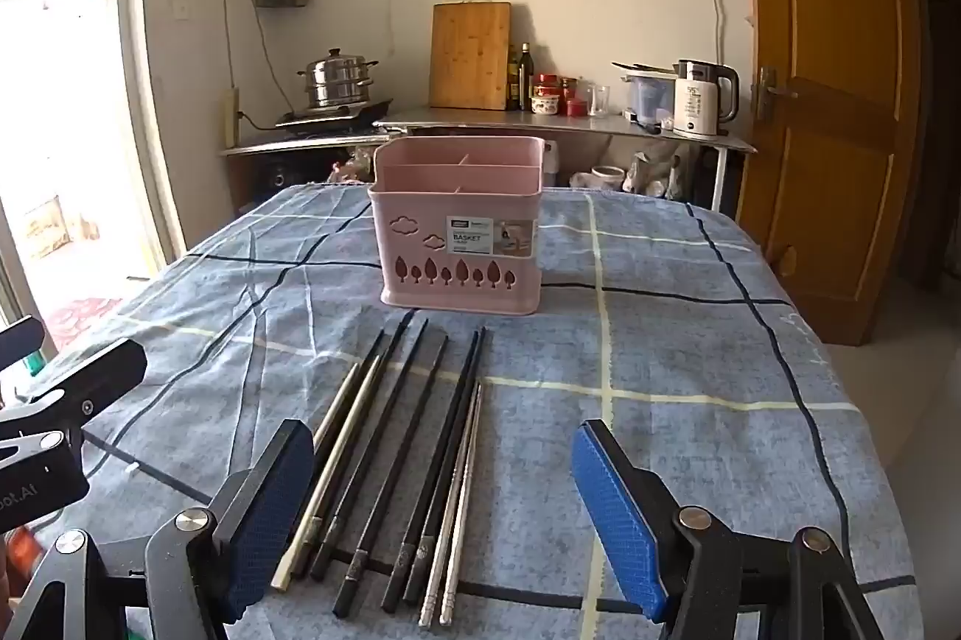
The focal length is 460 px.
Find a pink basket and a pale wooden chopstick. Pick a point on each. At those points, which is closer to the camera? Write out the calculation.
Pink basket: pixel (456, 205), depth ≈ 36.3 cm
Pale wooden chopstick: pixel (469, 470), depth ≈ 25.3 cm
Depths: 25.3 < 36.3
Answer: pale wooden chopstick
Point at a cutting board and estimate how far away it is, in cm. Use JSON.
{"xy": [469, 42], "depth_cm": 151.1}
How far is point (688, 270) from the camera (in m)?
0.442
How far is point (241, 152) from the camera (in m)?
1.512
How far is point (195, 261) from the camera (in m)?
0.547
